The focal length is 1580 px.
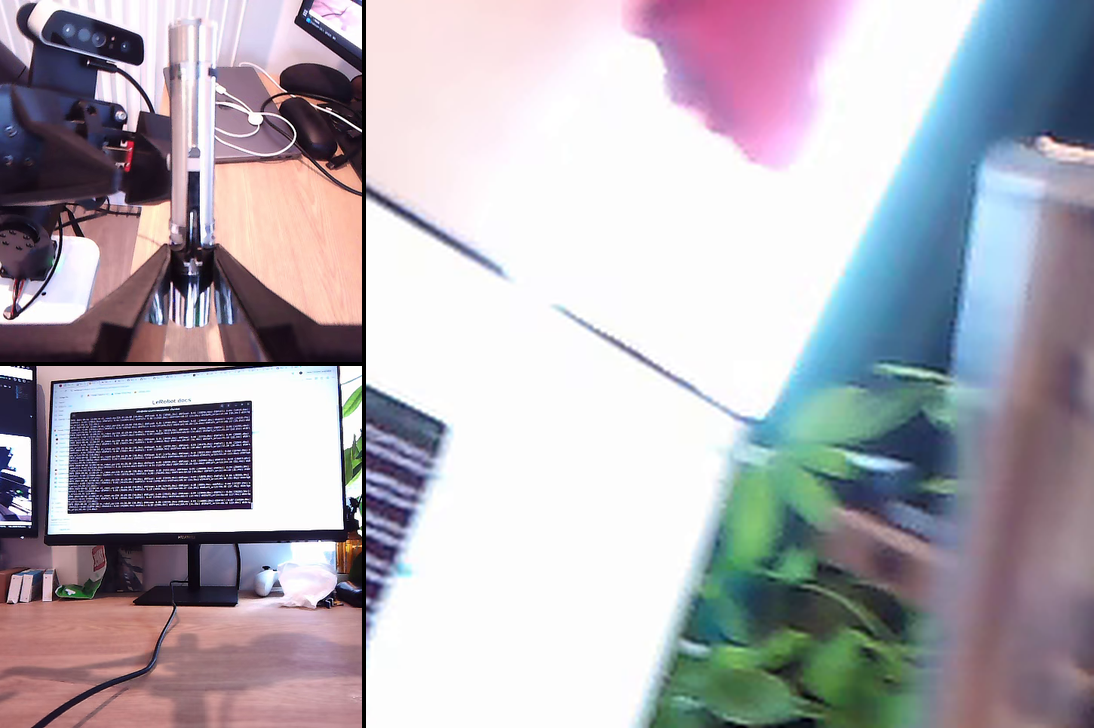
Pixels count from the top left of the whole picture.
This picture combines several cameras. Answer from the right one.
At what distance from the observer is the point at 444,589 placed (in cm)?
66.1

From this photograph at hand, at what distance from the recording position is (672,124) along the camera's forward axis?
0.763 meters

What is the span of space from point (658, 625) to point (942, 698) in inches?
24.37

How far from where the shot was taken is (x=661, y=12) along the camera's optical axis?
765mm

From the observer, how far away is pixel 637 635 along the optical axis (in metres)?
0.739

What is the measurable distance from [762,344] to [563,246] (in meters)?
0.140

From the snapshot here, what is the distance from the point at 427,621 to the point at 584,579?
0.271ft

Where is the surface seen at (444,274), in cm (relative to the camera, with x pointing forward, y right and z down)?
(65.3, -11.3, -3.5)

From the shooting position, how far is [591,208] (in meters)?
0.731

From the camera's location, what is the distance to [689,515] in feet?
2.492

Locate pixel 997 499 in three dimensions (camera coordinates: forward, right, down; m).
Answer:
(0.126, 0.022, 0.011)

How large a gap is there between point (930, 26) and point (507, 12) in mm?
311

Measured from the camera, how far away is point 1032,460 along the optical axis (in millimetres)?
122

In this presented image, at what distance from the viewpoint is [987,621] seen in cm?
13.2
